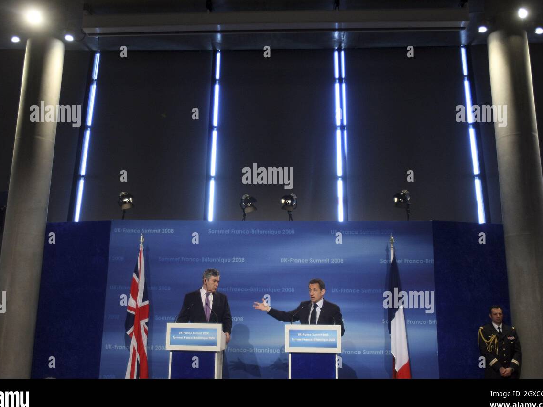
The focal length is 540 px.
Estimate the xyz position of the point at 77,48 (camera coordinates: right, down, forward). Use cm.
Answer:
(-306, -245, 850)

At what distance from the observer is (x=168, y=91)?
846 centimetres

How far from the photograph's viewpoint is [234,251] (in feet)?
22.6

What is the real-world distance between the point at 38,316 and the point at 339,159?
4.64 meters

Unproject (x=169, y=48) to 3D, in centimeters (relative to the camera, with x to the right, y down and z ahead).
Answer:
(-161, -245, 850)

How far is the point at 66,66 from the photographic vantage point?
8.58 metres

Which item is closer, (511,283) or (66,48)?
(511,283)

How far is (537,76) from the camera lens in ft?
27.0

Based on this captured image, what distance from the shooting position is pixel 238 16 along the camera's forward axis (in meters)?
7.40

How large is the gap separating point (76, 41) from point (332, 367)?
6.02m

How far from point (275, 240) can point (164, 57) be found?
3.75 metres

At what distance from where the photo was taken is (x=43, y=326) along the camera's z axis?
22.3 feet

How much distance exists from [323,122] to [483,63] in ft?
8.55

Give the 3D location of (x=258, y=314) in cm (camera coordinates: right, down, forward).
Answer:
(-16, 136, 664)

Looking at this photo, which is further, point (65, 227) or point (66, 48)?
point (66, 48)

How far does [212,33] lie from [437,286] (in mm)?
4574

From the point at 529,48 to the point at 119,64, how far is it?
21.1 ft

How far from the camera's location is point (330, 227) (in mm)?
6860

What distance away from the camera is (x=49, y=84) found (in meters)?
7.43

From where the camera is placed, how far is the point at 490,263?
6745 millimetres

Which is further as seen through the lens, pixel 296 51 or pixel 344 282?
pixel 296 51
